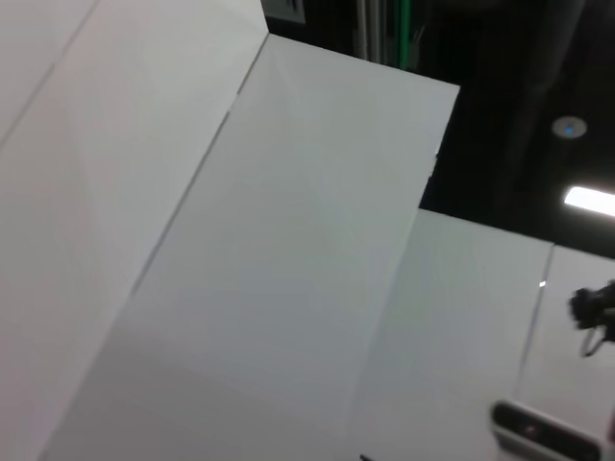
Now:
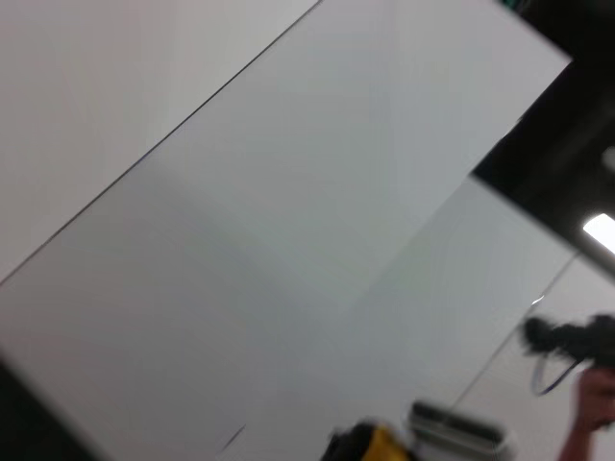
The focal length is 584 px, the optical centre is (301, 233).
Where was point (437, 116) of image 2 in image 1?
[362, 182]
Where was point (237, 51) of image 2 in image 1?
[161, 200]
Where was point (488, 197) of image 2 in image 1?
[449, 225]
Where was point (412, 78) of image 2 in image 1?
[327, 158]
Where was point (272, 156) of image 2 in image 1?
[228, 280]
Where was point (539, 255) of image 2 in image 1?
[519, 260]
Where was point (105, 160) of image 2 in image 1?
[74, 352]
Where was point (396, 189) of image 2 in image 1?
[352, 263]
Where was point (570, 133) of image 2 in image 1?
[512, 122]
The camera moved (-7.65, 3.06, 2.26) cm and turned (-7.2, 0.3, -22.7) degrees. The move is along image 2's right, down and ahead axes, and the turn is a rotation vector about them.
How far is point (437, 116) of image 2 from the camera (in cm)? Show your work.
Same point in image 1: (362, 182)
Lens distortion: small
Corrected for the turn = (362, 182) rotated by (7.2, -0.3, 22.7) degrees = (390, 136)
Parallax in x = 390 - 437 = -47 px
Pixels from centre = 390 - 301 = 89 px
Depth = (focal length * move right - pixels from centre * move ahead) / parallax = (584 * (-7.65) - 89 * 2.26) / (-47) = (-4467.6 - 201.14) / (-47) = -4668.74 / (-47) = 99.3 cm
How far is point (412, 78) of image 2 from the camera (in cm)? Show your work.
Same point in image 1: (327, 158)
Lens distortion: small
Corrected for the turn = (327, 158) rotated by (7.2, -0.3, 22.7) degrees = (367, 100)
Parallax in x = 367 - 412 = -45 px
Pixels from centre = 367 - 301 = 66 px
Depth = (focal length * move right - pixels from centre * move ahead) / parallax = (584 * (-7.65) - 66 * 2.26) / (-45) = (-4467.6 - 149.16) / (-45) = -4616.76 / (-45) = 102.6 cm
